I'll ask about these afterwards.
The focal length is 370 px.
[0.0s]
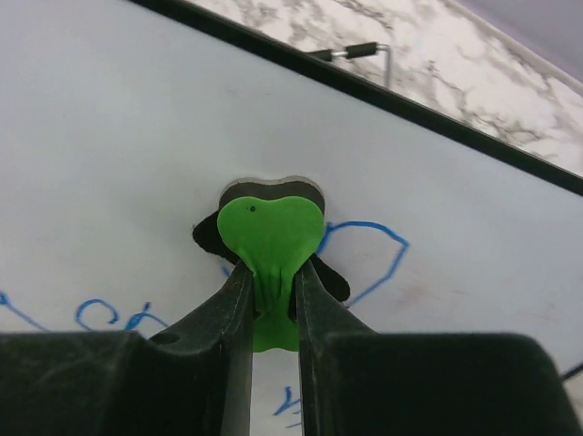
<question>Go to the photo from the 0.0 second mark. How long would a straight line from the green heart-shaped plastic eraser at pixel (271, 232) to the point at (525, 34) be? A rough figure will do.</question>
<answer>roughly 47 cm</answer>
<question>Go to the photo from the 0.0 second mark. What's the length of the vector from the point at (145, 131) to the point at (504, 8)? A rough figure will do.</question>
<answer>roughly 47 cm</answer>
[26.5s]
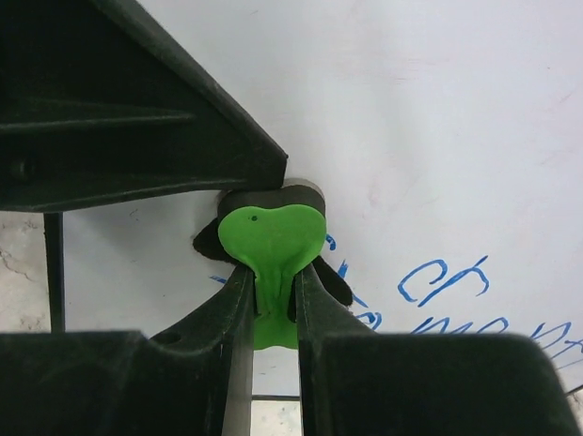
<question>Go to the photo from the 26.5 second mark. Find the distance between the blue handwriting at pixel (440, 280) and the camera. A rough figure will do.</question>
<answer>roughly 18 cm</answer>
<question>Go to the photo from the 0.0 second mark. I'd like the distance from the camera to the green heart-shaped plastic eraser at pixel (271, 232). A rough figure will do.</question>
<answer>roughly 12 cm</answer>
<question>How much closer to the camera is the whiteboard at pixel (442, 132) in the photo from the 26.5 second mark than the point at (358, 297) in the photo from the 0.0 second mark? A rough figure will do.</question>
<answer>4 cm</answer>
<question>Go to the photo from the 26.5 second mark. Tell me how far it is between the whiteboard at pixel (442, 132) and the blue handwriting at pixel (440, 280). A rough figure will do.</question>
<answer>roughly 8 cm</answer>
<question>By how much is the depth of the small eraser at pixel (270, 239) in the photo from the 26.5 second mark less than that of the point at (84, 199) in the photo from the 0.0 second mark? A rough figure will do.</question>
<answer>4 cm</answer>
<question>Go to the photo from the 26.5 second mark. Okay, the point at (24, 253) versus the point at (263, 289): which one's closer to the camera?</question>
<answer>the point at (263, 289)</answer>
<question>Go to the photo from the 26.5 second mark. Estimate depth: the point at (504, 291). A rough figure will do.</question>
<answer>roughly 20 cm</answer>
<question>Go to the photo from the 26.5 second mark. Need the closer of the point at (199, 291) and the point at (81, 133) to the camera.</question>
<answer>the point at (81, 133)</answer>
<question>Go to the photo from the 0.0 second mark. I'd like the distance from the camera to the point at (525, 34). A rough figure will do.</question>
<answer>roughly 43 cm</answer>
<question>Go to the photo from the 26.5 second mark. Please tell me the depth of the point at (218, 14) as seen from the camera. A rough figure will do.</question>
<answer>roughly 10 cm</answer>
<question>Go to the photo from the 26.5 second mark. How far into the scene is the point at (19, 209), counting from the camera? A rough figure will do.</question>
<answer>roughly 10 cm</answer>
